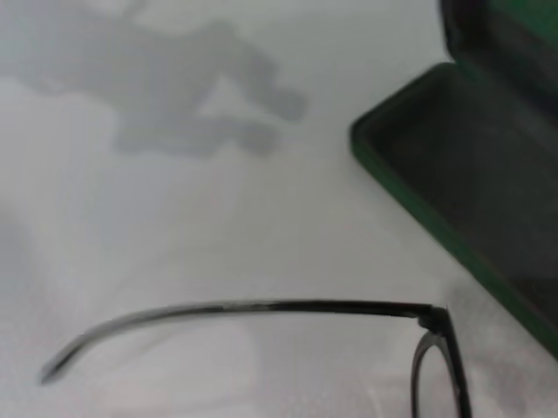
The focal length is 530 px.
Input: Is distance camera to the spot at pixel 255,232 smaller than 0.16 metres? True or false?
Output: false
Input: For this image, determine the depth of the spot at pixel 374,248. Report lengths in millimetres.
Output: It's 237 millimetres away.
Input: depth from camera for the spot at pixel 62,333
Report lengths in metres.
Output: Approximately 0.235 metres.
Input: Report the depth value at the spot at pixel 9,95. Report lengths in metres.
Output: Roughly 0.308 metres from the viewpoint.
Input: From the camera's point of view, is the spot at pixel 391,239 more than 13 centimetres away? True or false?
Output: true
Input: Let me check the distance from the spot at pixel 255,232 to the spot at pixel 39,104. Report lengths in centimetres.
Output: approx 15.2 centimetres
